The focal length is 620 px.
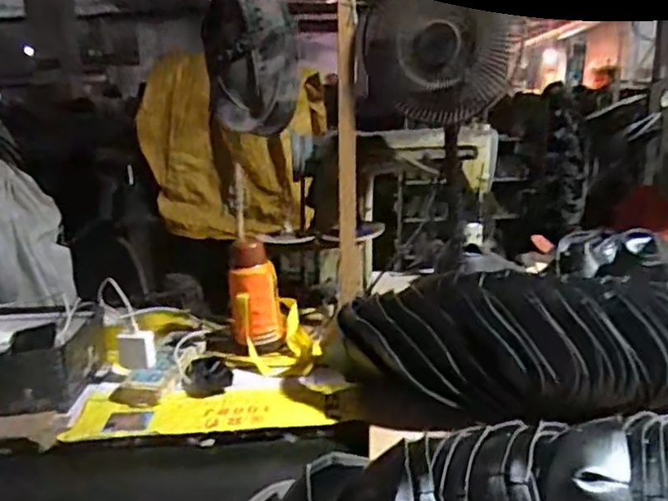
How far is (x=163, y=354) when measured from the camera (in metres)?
1.079

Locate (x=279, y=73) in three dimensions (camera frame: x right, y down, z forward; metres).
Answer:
(-0.095, -0.307, 1.073)

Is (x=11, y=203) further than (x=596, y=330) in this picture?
Yes

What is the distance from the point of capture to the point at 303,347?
1111 mm

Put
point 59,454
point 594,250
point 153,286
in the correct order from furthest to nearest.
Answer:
1. point 153,286
2. point 594,250
3. point 59,454

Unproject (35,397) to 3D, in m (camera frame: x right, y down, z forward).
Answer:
(-0.461, 0.227, 0.956)

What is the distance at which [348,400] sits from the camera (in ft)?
3.163

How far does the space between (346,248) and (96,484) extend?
0.573 meters

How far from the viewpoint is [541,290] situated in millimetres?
837

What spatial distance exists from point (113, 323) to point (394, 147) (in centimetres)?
71.6

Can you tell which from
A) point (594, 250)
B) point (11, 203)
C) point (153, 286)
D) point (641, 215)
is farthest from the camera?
point (153, 286)

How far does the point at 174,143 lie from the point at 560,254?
1730 mm

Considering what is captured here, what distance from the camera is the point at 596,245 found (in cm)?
137.2

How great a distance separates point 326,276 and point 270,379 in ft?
1.555

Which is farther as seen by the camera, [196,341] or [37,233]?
[37,233]

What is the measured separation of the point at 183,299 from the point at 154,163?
2.064ft

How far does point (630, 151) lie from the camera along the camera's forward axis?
202.6 centimetres

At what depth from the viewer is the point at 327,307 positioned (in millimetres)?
1241

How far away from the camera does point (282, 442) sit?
2.948ft

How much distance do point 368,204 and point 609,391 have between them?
2.552 ft

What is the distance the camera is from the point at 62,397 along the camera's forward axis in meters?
0.963

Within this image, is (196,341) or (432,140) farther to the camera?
(432,140)

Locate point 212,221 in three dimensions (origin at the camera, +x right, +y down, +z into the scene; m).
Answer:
(-0.502, -0.122, 2.565)
